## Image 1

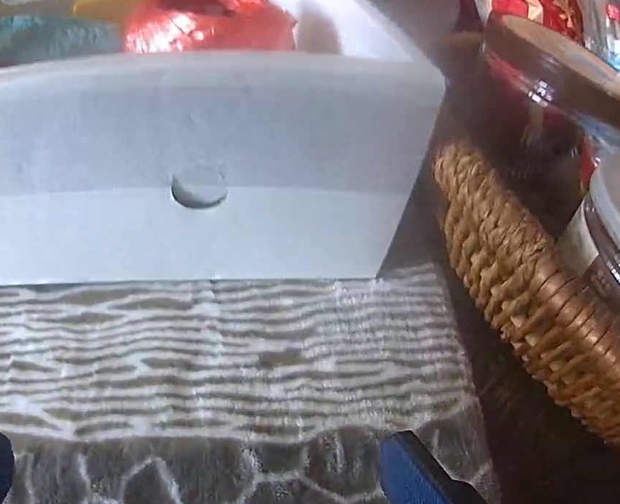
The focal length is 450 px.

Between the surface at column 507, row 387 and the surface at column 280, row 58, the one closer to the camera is the surface at column 280, row 58.
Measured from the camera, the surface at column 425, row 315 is 19.3 cm away.
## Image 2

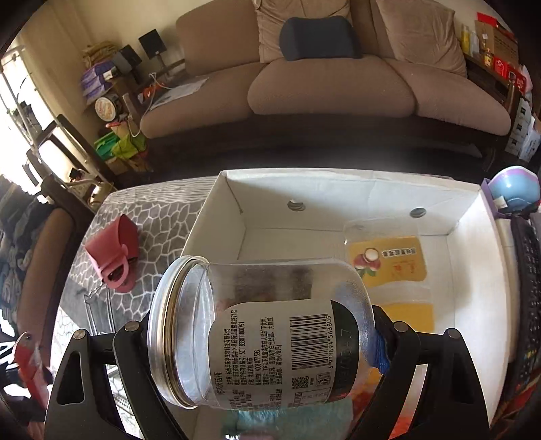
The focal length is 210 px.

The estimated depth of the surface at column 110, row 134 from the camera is 112.4 cm.
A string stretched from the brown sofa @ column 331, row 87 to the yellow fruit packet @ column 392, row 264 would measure 66.1 cm.
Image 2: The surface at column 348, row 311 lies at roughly 7.8 cm from the camera.
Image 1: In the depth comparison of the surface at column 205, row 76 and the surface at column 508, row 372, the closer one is the surface at column 205, row 76.
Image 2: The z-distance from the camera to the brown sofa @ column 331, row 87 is 57.5 cm.
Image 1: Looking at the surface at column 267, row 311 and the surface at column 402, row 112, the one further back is the surface at column 267, row 311.
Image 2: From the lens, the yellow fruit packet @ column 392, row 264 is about 16.3 cm away.
